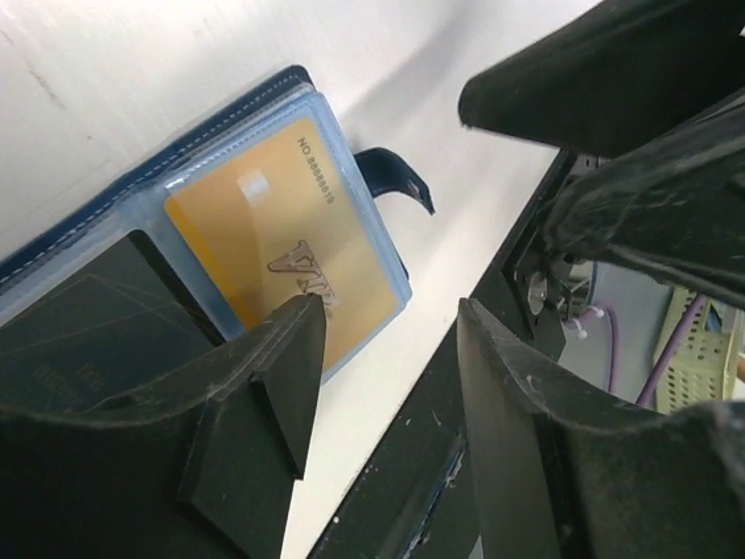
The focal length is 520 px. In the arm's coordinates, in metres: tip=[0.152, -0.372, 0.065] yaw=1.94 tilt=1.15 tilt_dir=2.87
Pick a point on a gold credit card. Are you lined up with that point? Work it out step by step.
Gold credit card: at (271, 225)
Spot straight below the gripper: (288, 288)
Offset right in the image ≈ -0.007 m
Offset up in the image ≈ 0.022 m
Image right, in the arm's axes = (cos(yaw), sin(yaw)) = (cos(1.94), sin(1.94)) = (-0.361, 0.933)
Image up, in the arm's axes = (-sin(yaw), cos(yaw)) = (-0.933, -0.361)
Move = offset right · image right + offset up · image up = -0.007 · (-0.361, 0.933) + 0.022 · (-0.933, -0.361) = (-0.018, -0.014) m
Goal = tip + move = (0.152, -0.372) + (-0.018, -0.014) = (0.134, -0.386) m
Length of the move = √((-0.018)² + (-0.014)²) = 0.023 m
Lined up (within 0.02 m)? 0.023 ≥ 0.02, so no
